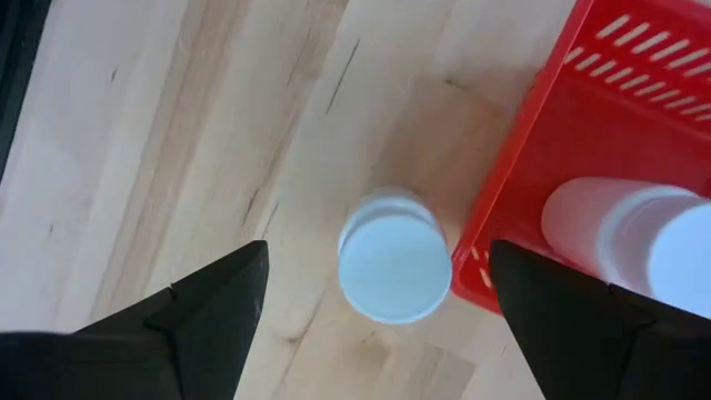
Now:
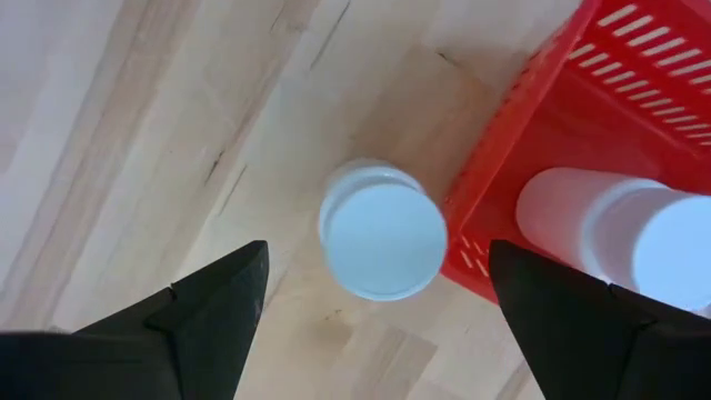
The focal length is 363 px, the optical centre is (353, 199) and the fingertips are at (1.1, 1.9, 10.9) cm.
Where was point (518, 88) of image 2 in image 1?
[525, 103]
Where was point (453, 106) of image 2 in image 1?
[466, 128]
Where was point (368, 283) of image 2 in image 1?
[381, 308]
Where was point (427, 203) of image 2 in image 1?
[429, 230]
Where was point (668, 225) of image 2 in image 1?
[683, 231]
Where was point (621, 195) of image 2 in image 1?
[636, 204]
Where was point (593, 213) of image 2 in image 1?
[611, 223]
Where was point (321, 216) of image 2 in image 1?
[339, 246]
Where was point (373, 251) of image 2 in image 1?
[383, 278]
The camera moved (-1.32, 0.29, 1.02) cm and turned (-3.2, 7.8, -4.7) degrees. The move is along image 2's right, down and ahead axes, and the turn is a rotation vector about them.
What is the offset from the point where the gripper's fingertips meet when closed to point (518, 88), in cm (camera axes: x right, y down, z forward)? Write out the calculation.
Match in image 1: (525, 103)
Lens distortion: small
Corrected for the turn = (525, 103) rotated by (3.2, -7.8, 4.7) degrees = (478, 99)
Parallax in x = 478 - 518 = -40 px
Pixels from centre = 478 - 353 = 125 px
Depth = (focal length * move right - pixels from centre * move ahead) / parallax = (363 * (-1.32) - 125 * 1.02) / (-40) = (-479.16 - 127.5) / (-40) = -606.66 / (-40) = 15.2 cm
Right of the camera = (x - centre x) * depth / focal length = (518 - 353) * 15.2 / 363 = 6.9 cm
Down from the camera = (y - centre y) * depth / focal length = (88 - 199) * 15.2 / 363 = -4.6 cm
From the fingertips = (right, down, depth) - fingertips = (6.9, -4.6, 15.2) - (1.1, 1.9, 10.9) = (5.8, -6.5, 4.3) cm
Would the fingertips close on that exact spot? no
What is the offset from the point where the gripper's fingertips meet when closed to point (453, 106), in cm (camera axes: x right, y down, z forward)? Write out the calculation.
Match in image 1: (466, 128)
Lens distortion: small
Corrected for the turn = (466, 128) rotated by (3.2, -7.8, 4.7) degrees = (421, 117)
Parallax in x = 421 - 453 = -32 px
Pixels from centre = 421 - 353 = 68 px
Depth = (focal length * move right - pixels from centre * move ahead) / parallax = (363 * (-1.32) - 68 * 1.02) / (-32) = (-479.16 - 69.36) / (-32) = -548.52 / (-32) = 17.1 cm
Right of the camera = (x - centre x) * depth / focal length = (453 - 353) * 17.1 / 363 = 4.7 cm
Down from the camera = (y - centre y) * depth / focal length = (106 - 199) * 17.1 / 363 = -4.4 cm
From the fingertips = (right, down, depth) - fingertips = (4.7, -4.4, 17.1) - (1.1, 1.9, 10.9) = (3.6, -6.3, 6.2) cm
Would the fingertips close on that exact spot? no
